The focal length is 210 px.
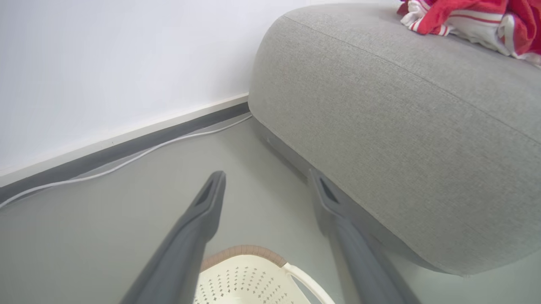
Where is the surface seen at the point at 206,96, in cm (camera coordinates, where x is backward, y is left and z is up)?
(-57.4, 18.4, 18.2)

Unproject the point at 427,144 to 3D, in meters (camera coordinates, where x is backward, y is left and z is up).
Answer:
(-0.265, -0.204, 0.022)

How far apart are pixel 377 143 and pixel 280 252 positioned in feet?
0.912

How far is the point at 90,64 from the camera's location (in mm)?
350

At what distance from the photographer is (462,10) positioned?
29.1cm

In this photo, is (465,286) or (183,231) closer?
(183,231)

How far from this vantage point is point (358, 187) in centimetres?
37.0

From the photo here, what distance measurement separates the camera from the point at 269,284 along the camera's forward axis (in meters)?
0.288

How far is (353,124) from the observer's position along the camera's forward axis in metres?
0.330

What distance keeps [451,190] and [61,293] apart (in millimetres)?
605

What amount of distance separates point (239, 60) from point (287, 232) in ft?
1.538

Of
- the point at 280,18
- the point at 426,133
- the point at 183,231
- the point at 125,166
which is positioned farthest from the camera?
the point at 125,166

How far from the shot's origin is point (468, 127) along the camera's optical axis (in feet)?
0.778

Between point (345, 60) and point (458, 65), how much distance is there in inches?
5.83

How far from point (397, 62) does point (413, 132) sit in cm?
10.0

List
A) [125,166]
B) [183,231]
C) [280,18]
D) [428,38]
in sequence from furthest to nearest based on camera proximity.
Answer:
1. [125,166]
2. [280,18]
3. [428,38]
4. [183,231]

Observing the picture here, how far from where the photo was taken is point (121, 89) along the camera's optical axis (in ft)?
1.357

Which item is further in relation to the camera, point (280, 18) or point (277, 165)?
point (277, 165)

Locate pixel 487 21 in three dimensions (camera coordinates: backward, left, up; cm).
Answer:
(-28.0, -32.0, 20.7)

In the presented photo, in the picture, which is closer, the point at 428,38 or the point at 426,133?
the point at 426,133

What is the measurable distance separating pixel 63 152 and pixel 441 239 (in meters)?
0.705

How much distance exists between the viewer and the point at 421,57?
0.277 meters

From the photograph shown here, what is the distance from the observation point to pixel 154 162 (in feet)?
1.671
